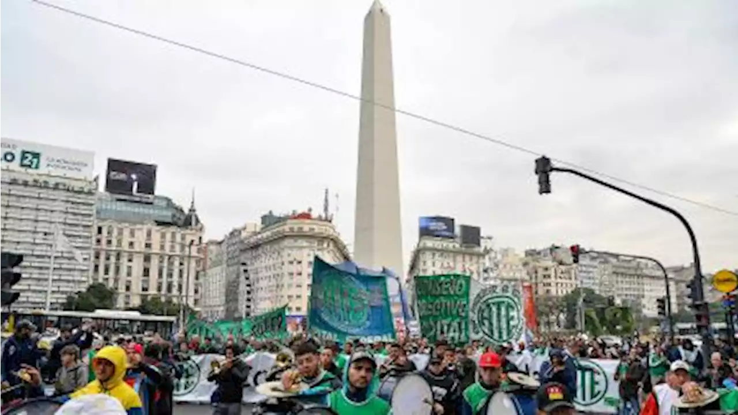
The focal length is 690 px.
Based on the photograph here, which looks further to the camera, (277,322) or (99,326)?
(99,326)

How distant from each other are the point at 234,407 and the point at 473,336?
9432 millimetres

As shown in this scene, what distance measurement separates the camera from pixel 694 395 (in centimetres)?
534

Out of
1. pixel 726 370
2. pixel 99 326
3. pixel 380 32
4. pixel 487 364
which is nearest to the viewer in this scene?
pixel 487 364

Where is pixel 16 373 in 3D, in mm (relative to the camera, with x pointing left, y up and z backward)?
(2792, -1315, -5449)

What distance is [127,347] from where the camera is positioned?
652cm

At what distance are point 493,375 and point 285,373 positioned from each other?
63.1 inches

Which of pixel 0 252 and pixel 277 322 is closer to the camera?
pixel 0 252

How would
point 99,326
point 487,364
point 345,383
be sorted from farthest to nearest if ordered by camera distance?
point 99,326, point 487,364, point 345,383

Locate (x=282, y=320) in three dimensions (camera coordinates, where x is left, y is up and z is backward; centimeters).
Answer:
(253, -329, -2006)

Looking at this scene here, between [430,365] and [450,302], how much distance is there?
9739 millimetres

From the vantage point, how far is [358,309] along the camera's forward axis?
1747 centimetres

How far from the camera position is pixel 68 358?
761 centimetres

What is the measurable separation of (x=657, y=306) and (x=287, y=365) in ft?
64.1

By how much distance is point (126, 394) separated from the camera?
3.93m

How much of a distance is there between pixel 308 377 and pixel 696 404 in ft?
9.83

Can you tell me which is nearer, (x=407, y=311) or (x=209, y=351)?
(x=209, y=351)

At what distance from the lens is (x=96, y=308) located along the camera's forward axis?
7494cm

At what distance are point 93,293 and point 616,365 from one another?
239ft

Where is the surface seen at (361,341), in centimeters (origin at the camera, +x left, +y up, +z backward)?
(18, -337, -1731)

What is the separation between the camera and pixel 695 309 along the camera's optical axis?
1283 centimetres

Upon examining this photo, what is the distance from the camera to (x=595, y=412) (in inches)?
581

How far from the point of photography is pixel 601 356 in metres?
17.8
